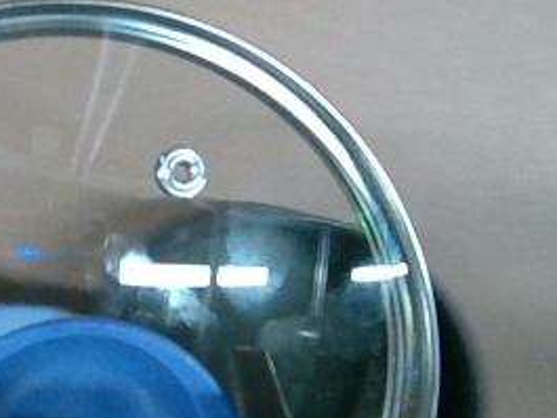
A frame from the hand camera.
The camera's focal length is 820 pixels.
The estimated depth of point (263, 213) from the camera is 211 millimeters.
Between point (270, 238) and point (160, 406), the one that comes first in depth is point (160, 406).
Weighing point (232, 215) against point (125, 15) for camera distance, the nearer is point (125, 15).
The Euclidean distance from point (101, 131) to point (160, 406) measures 230 millimeters.
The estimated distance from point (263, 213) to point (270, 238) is 7 millimeters.
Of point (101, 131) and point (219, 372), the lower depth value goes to point (219, 372).
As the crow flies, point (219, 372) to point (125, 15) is 86 millimeters.
